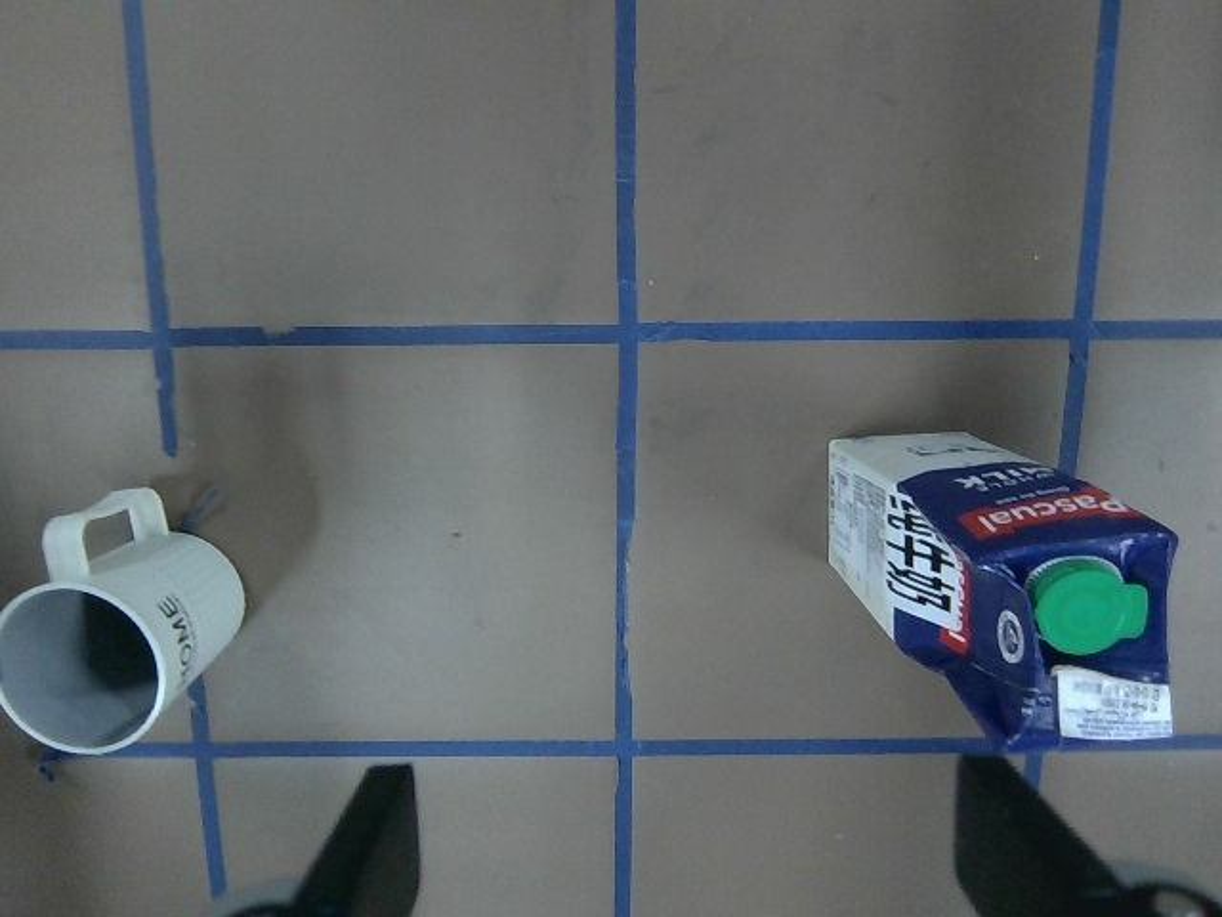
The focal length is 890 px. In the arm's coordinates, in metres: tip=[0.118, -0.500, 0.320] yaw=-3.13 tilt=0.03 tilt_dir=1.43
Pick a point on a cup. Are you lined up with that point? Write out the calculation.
Cup: pixel (111, 639)
Going straight down, the gripper lands at: (641, 479)
Gap right in the image ≈ -0.286 m
Gap up in the image ≈ -0.077 m
Image right, in the arm's axes = (cos(yaw), sin(yaw)) = (cos(-3.13), sin(-3.13)) = (-1.000, -0.012)
Image up, in the arm's axes = (-sin(yaw), cos(yaw)) = (0.012, -1.000)
Move = gap right · image right + gap up · image up = -0.286 · (-1.000, -0.012) + (-0.077) · (0.012, -1.000) = (0.285, 0.080) m
New position = tip + move = (0.118, -0.500) + (0.285, 0.080) = (0.403, -0.420) m
Distance to move = √(0.285² + 0.080²) = 0.296 m
Lined up (within 0.02 m)? 0.296 ≥ 0.02, so no
